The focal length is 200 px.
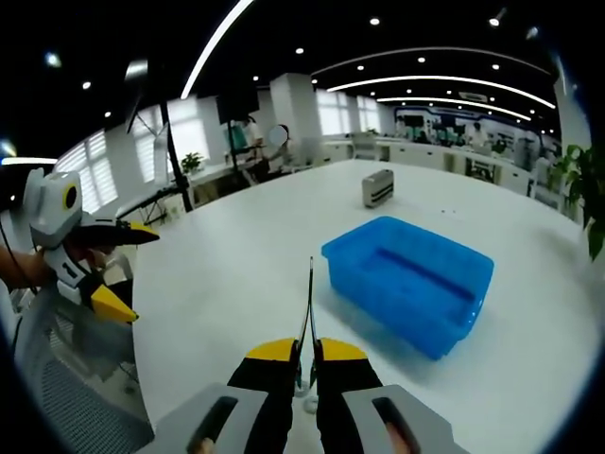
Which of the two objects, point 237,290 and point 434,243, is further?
point 237,290

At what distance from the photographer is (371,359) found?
0.146m

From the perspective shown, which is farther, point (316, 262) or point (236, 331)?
point (316, 262)

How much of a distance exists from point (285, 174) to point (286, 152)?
0.262m

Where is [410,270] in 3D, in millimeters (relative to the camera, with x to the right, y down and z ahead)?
(137, 36, 233)

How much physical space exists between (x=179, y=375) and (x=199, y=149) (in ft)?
14.832

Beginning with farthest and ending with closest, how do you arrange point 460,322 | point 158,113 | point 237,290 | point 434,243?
1. point 158,113
2. point 237,290
3. point 434,243
4. point 460,322

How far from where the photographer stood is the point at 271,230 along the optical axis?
15.49 inches

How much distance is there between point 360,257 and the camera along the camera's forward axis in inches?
10.01

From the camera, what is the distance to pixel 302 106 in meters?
3.489

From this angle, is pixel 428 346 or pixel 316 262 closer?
pixel 428 346

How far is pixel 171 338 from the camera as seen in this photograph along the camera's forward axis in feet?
0.596

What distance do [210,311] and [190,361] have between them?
74 millimetres

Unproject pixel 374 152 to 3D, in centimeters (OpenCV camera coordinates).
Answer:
(100.4, -129.1, 254.4)

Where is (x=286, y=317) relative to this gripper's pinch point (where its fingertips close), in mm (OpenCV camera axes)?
(-23, 18, 78)

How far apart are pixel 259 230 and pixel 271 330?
0.814 ft

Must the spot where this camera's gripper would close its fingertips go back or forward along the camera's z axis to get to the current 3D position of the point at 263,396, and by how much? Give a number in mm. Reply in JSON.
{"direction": "back", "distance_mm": 76}

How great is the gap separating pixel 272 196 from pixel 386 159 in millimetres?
2605

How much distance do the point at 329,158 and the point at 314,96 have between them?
1.800 m

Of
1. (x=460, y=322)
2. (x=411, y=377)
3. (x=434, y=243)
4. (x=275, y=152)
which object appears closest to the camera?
(x=411, y=377)

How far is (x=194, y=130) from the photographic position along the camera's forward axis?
3.292 metres

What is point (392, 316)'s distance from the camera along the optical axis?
0.520 feet

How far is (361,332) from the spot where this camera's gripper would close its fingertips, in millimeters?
74

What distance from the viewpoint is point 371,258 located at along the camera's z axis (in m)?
0.266

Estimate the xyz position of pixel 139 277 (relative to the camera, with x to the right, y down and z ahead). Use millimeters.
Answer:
(-342, 72, 304)

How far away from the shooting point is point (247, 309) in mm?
219

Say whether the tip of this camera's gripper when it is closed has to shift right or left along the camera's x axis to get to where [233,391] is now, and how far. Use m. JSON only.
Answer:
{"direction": "left", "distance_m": 0.028}
